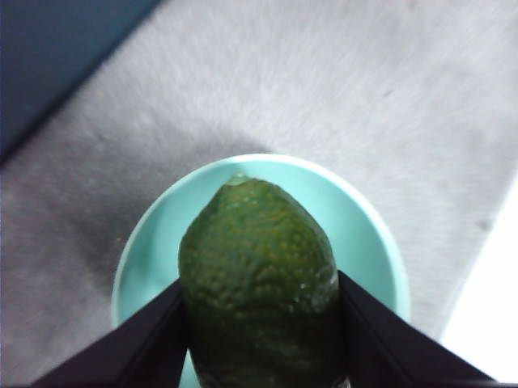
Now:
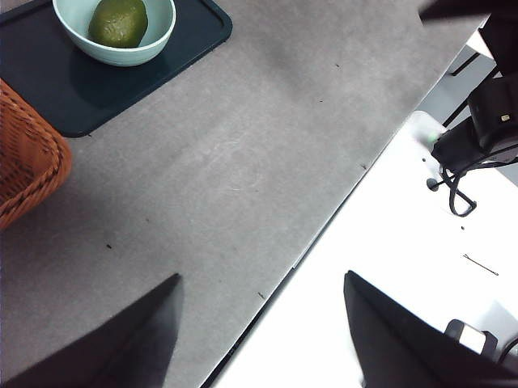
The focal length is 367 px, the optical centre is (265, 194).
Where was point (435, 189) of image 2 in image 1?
out of view
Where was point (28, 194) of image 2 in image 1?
out of view
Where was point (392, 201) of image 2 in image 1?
out of view
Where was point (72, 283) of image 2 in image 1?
out of view
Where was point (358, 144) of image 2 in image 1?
[470, 177]
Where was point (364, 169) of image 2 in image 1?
[485, 231]
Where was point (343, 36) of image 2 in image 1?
out of view
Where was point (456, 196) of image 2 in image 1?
out of view
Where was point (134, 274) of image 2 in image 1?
out of view
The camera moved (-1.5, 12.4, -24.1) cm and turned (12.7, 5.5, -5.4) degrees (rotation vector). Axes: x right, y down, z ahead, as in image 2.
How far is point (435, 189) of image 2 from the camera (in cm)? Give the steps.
Same point in image 1: out of view, so can't triangulate
Depth: about 50.9 cm
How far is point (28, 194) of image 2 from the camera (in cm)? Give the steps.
Same point in image 1: out of view, so can't triangulate
Depth: about 29.5 cm
